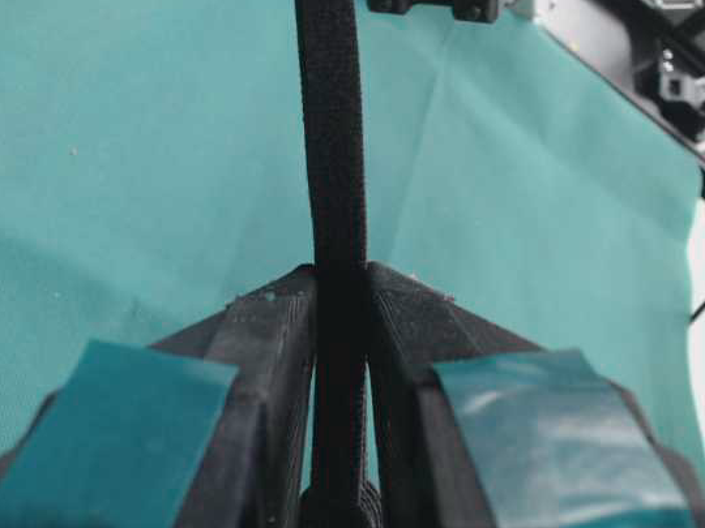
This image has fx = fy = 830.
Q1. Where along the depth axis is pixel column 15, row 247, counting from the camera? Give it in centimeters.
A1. 33.8 cm

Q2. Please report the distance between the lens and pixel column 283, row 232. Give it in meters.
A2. 0.429 m

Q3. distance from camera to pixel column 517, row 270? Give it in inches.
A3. 20.9 in

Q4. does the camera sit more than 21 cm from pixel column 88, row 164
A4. yes

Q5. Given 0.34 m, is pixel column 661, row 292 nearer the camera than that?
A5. no

